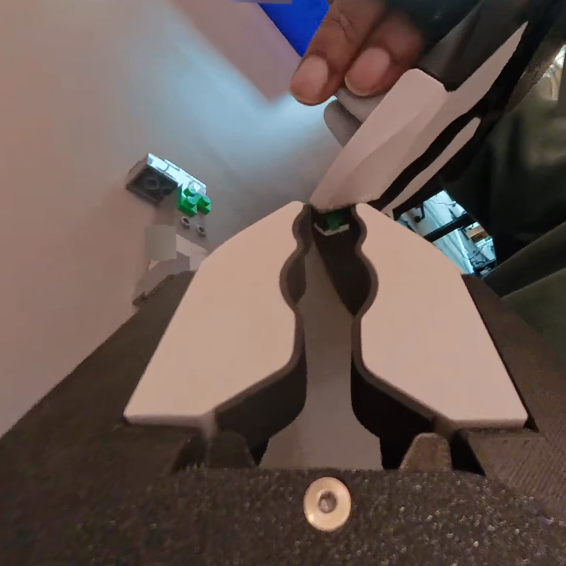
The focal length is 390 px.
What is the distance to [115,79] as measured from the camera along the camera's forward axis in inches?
8.42

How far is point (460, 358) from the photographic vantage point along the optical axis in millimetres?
72

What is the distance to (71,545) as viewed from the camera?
5.3 centimetres

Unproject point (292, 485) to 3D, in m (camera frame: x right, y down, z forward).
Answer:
(0.002, 0.026, 0.055)

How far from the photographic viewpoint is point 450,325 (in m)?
0.078

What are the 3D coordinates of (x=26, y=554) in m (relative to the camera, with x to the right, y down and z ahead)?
(-0.030, 0.032, 0.057)

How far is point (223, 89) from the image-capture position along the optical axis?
30.3 centimetres

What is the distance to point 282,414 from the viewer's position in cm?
7.7

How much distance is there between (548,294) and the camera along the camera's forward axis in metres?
0.303

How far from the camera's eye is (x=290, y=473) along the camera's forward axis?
0.183 ft

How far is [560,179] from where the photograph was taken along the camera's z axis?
327 millimetres
